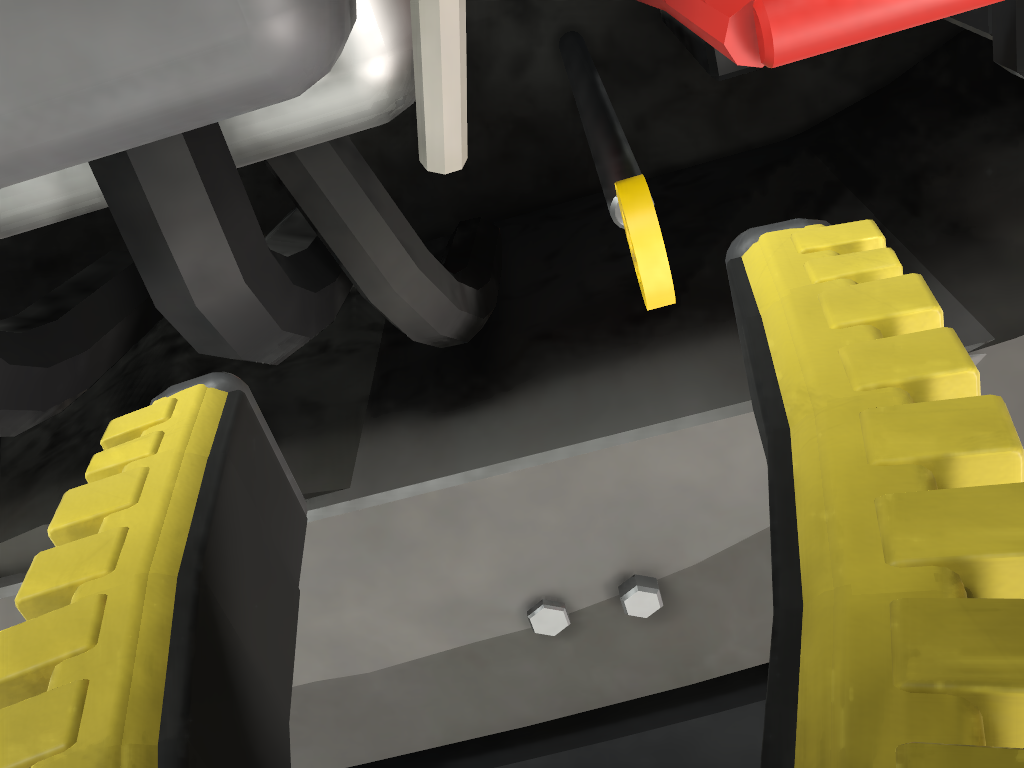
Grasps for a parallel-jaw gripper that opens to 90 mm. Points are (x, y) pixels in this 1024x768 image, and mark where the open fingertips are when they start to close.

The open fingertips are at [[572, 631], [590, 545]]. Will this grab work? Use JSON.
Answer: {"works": false, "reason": "misses"}

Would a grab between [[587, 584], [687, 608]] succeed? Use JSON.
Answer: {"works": true}

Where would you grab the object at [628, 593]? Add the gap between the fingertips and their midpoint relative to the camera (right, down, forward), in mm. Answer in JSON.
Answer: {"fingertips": [[591, 599], [687, 583]], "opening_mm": 39, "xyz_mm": [51, 83, 382]}

